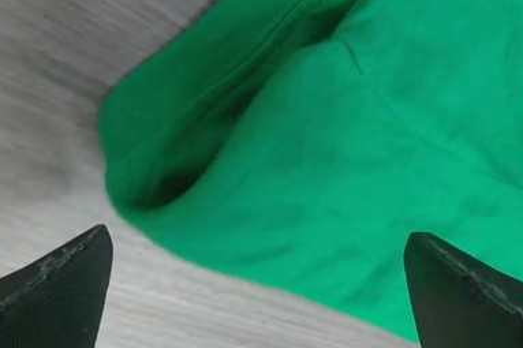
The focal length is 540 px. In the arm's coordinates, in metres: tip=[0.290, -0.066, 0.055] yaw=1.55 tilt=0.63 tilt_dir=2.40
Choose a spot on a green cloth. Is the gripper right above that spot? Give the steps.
Green cloth: pixel (462, 56)
Going straight down, the gripper lands at: (215, 191)
Gap right in the picture ~ 0.101 m
Gap up in the picture ~ 0.036 m
Picture right, in the arm's axes = (cos(yaw), sin(yaw)) = (cos(1.55), sin(1.55)) = (0.021, 1.000)
Picture up, in the arm's axes = (-sin(yaw), cos(yaw)) = (-1.000, 0.021)
Move = gap right * picture right + gap up * picture up = 0.101 * (0.021, 1.000) + 0.036 * (-1.000, 0.021) = (-0.034, 0.102) m
Goal = tip + move = (0.290, -0.066) + (-0.034, 0.102) = (0.256, 0.036) m
Distance to move = sqrt((-0.034)**2 + 0.102**2) = 0.108 m
Lined up (within 0.02 m)? 0.108 >= 0.02, so no
